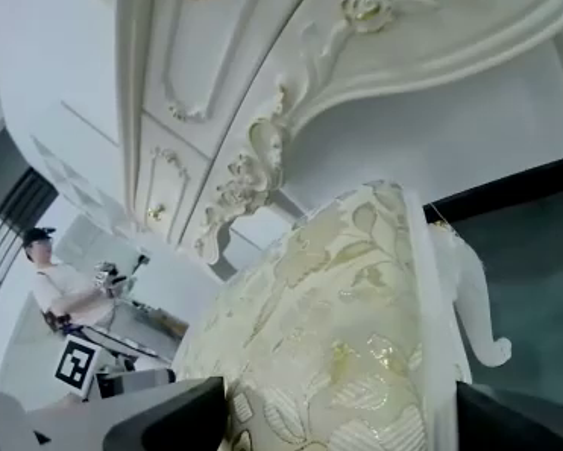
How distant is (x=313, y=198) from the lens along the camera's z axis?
778mm

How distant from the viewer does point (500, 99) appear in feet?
1.38

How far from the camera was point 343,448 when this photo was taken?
0.05 m

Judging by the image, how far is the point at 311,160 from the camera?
2.238 ft

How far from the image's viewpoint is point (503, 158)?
48.3 cm
